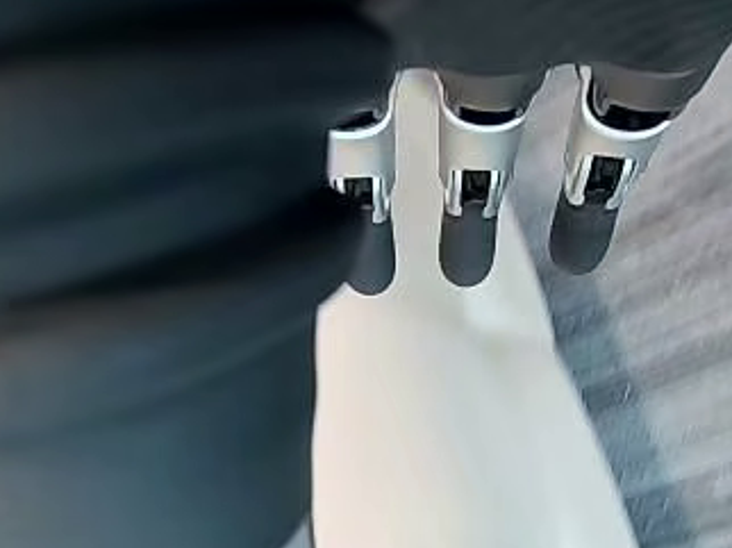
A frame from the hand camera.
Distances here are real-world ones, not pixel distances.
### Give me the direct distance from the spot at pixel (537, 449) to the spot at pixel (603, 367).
0.227 meters

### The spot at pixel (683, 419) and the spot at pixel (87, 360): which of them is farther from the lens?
the spot at pixel (683, 419)

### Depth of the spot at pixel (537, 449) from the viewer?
0.444 meters

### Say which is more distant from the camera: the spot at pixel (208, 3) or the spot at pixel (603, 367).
the spot at pixel (603, 367)

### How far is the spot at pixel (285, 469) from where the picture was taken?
0.068 meters

